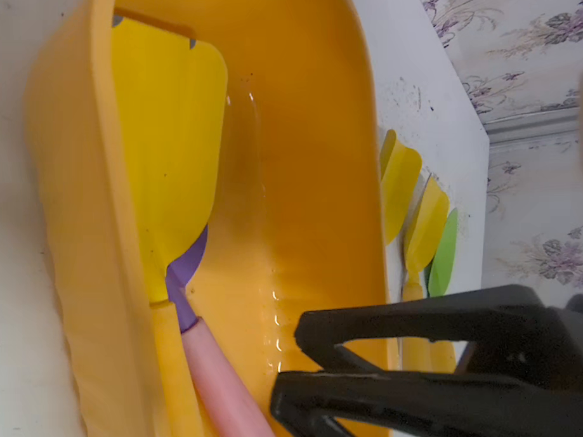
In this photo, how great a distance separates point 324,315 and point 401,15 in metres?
0.385

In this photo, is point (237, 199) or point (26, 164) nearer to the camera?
point (26, 164)

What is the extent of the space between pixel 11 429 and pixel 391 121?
409 mm

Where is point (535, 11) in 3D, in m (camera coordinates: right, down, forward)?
(0.278, -0.229, 0.649)

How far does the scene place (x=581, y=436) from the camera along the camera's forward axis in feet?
0.374

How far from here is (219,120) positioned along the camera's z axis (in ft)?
0.623

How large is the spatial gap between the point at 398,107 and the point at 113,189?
0.408m

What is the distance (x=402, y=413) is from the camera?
0.440ft

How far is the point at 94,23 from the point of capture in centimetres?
9.5

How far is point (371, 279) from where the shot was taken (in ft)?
0.772

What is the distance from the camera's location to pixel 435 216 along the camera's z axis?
494 millimetres

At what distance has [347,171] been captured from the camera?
23.0 cm

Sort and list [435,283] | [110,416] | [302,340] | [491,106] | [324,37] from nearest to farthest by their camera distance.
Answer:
[110,416] < [302,340] < [324,37] < [435,283] < [491,106]

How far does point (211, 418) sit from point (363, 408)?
0.080 m

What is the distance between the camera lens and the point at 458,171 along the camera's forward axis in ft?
2.209

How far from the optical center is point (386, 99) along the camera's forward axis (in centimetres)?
44.7

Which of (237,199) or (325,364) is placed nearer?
(325,364)

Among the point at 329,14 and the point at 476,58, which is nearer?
the point at 329,14

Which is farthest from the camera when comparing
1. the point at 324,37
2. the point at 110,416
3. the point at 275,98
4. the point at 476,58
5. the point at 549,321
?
the point at 476,58

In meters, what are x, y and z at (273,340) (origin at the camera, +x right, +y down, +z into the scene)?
(-0.012, 0.070, 0.260)

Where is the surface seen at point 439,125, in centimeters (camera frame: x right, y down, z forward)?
(16.4, -9.9, 59.3)

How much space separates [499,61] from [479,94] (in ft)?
0.272

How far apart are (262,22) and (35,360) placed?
160 millimetres
